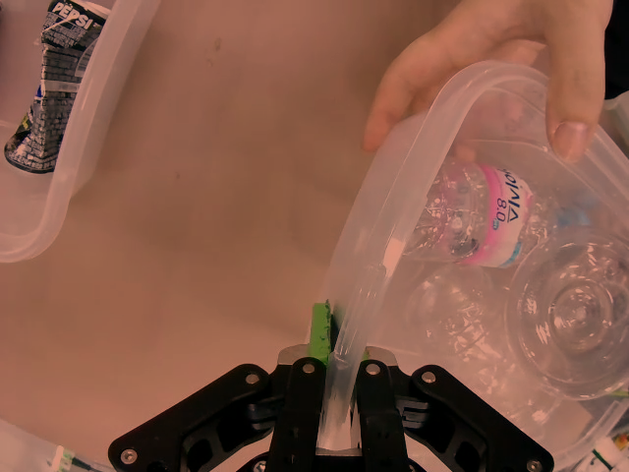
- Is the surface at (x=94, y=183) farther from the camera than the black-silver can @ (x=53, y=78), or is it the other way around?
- the surface at (x=94, y=183)
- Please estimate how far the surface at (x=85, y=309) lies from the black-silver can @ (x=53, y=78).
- about 181 mm
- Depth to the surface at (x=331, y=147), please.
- about 248 mm
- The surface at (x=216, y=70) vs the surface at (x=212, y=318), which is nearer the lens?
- the surface at (x=216, y=70)
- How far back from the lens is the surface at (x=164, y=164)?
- about 227 mm
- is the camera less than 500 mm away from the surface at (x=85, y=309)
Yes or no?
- yes
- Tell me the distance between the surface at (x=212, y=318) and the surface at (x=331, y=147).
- about 159 mm
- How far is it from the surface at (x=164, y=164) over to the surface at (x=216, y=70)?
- about 74 mm
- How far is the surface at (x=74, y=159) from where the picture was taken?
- about 125 mm
